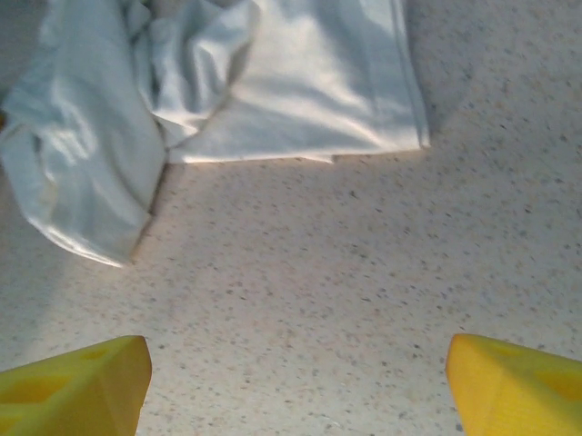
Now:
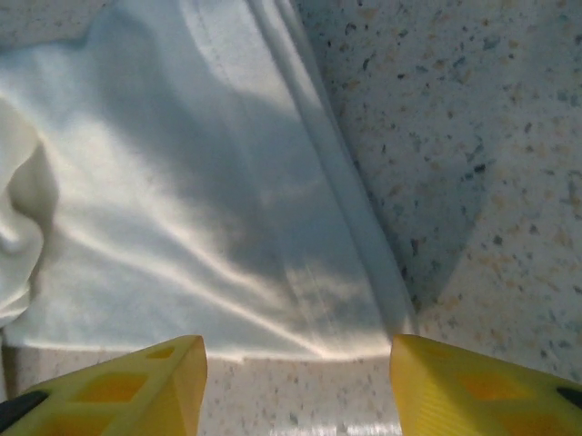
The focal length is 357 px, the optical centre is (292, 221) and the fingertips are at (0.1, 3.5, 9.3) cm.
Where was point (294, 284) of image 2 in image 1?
[378, 104]
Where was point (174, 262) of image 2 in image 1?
[310, 99]
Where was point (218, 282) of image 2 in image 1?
[336, 106]
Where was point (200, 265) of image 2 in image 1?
[328, 98]
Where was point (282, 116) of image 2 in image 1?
[386, 38]
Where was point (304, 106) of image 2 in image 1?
[398, 34]
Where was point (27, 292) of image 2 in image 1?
[205, 120]
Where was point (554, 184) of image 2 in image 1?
[498, 84]
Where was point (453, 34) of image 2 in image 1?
[466, 23]
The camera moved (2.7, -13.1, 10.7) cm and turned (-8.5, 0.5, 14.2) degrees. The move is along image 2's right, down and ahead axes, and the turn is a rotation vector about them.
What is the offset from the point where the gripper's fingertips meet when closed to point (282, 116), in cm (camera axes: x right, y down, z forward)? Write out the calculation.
In image 1: (386, 38)
Lens distortion: small
Corrected for the turn = (386, 38) rotated by (8.5, -0.5, -14.2) degrees = (333, -54)
Shift in y = -54 - 116 = -170 px
Pixels from centre = -54 - 221 = -275 px
Depth = (focal length * move down - pixels from centre * move ahead) / shift = (357 * (-13.1) - (-275) * 10.7) / (-170) = (-4676.7 - (-2942.5)) / (-170) = -1734.2 / (-170) = 10.2 cm
Right of the camera = (x - centre x) * depth / focal length = (282 - 292) * 10.2 / 357 = -0.3 cm
Down from the camera = (y - centre y) * depth / focal length = (116 - 221) * 10.2 / 357 = -3.0 cm
Offset = (right, down, depth) - fingertips = (-0.3, -3.0, 10.2) - (0.1, 3.5, 9.3) = (-0.4, -6.5, 0.9) cm
Between the fingers? no
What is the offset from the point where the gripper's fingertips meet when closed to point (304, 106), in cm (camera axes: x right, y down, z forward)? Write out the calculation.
In image 1: (398, 34)
Lens distortion: small
Corrected for the turn = (398, 34) rotated by (8.5, -0.5, -14.2) degrees = (344, -62)
Shift in y = -62 - 106 = -168 px
Pixels from centre = -62 - 221 = -283 px
Depth = (focal length * move down - pixels from centre * move ahead) / shift = (357 * (-13.1) - (-283) * 10.7) / (-168) = (-4676.7 - (-3028.1)) / (-168) = -1648.6 / (-168) = 9.8 cm
Right of the camera = (x - centre x) * depth / focal length = (304 - 292) * 9.8 / 357 = 0.3 cm
Down from the camera = (y - centre y) * depth / focal length = (106 - 221) * 9.8 / 357 = -3.2 cm
Offset = (right, down, depth) - fingertips = (0.3, -3.2, 9.8) - (0.1, 3.5, 9.3) = (0.2, -6.7, 0.5) cm
Between the fingers? no
